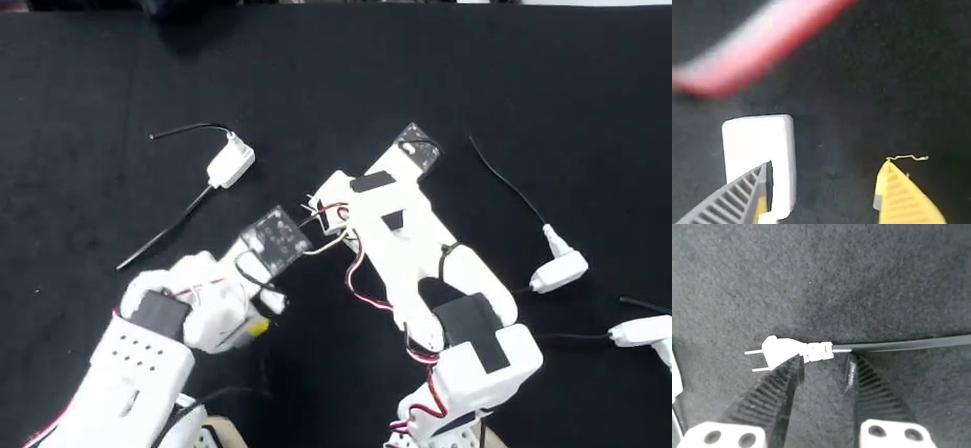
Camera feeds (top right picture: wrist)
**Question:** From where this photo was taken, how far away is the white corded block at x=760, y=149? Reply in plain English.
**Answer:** Seen from the camera, the white corded block at x=760, y=149 lies at a depth of 6.0 inches.

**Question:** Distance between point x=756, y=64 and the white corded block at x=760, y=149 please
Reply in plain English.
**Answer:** Point x=756, y=64 and the white corded block at x=760, y=149 are 1.8 inches apart.

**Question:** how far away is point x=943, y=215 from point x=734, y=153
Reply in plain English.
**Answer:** The segment joining point x=734, y=153 and point x=943, y=215 has a length of 4.2 inches.

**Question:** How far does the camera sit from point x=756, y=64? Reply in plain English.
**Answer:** In camera coordinates, point x=756, y=64 has a depth of 6.4 inches.

